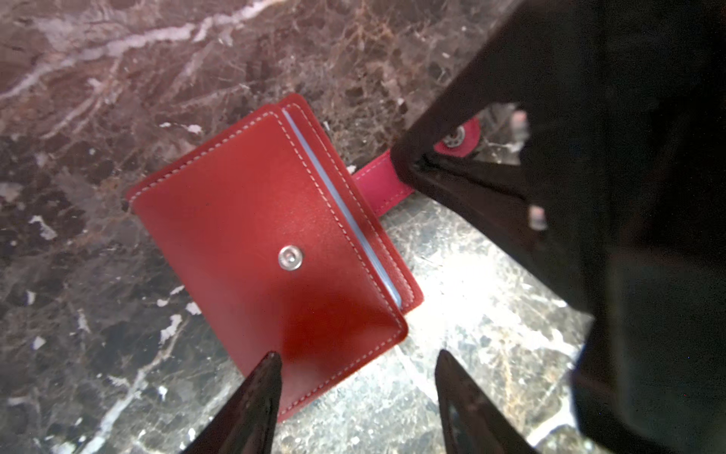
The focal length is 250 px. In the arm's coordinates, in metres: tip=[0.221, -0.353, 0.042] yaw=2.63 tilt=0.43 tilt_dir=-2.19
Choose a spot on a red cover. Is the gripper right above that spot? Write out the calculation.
Red cover: at (243, 199)
Going straight down, the gripper lands at: (355, 351)
Offset right in the image ≈ -0.043 m
Offset up in the image ≈ 0.058 m
Image right, in the arm's axes = (cos(yaw), sin(yaw)) = (cos(2.63), sin(2.63)) = (-0.872, 0.490)
Image up, in the arm's axes = (-sin(yaw), cos(yaw)) = (-0.490, -0.872)
Move = offset right × image right + offset up × image up = -0.043 × (-0.872, 0.490) + 0.058 × (-0.490, -0.872) = (0.009, -0.072) m
Goal = tip + move = (0.221, -0.353) + (0.009, -0.072) = (0.230, -0.425) m
Distance to move = √(0.009² + (-0.072)²) = 0.073 m
Lined up (within 0.02 m)? 0.073 ≥ 0.02, so no
